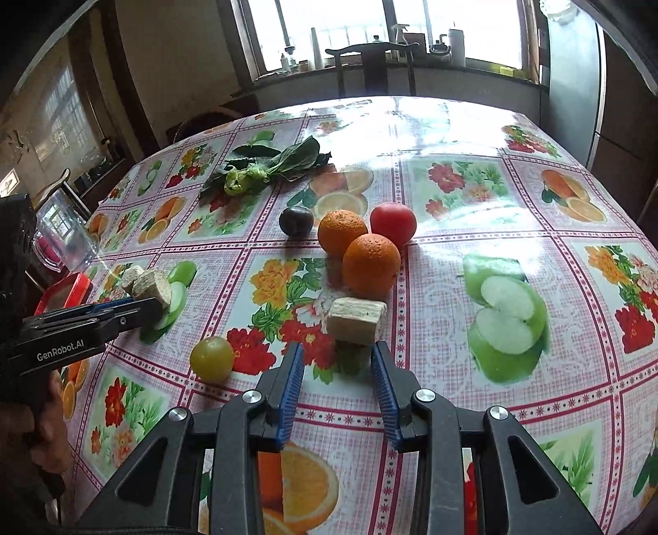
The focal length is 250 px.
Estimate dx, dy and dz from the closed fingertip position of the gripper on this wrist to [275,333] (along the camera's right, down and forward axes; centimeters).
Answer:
(-3.8, -0.6, 2.1)

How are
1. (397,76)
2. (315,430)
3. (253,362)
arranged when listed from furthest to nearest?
(397,76), (253,362), (315,430)

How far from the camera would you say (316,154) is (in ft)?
0.815

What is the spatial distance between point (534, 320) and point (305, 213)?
172 mm

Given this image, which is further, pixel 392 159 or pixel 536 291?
pixel 392 159

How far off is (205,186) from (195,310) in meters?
0.207

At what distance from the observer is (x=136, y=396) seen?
0.129 metres

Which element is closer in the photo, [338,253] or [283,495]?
[283,495]

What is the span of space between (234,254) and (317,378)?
0.131 meters

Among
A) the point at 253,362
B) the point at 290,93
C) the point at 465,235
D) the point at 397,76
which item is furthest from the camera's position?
the point at 290,93

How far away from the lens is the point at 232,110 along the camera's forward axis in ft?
4.085

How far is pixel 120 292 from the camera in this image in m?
0.207

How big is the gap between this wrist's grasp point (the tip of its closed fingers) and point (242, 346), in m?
0.062

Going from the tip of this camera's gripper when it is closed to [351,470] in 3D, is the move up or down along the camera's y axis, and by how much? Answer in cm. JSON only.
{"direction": "down", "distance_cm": 5.1}

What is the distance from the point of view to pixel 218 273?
7.59 inches

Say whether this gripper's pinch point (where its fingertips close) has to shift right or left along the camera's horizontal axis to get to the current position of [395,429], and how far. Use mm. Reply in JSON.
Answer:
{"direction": "right", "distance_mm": 18}

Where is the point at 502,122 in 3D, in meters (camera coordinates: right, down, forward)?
(0.245, -0.237, 0.255)

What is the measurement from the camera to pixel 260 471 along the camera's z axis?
0.097 m

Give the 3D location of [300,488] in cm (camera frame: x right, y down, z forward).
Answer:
(-1.7, 9.8, 9.0)

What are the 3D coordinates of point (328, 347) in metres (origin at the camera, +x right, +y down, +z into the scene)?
(-0.004, 0.036, 0.139)

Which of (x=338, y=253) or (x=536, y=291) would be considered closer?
(x=536, y=291)

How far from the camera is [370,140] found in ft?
0.868

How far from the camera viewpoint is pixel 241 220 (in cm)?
23.5

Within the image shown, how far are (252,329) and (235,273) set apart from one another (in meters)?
0.058

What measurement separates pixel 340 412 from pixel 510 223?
7.12 inches

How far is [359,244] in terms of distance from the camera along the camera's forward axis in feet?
0.459

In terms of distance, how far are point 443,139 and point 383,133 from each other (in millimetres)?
74
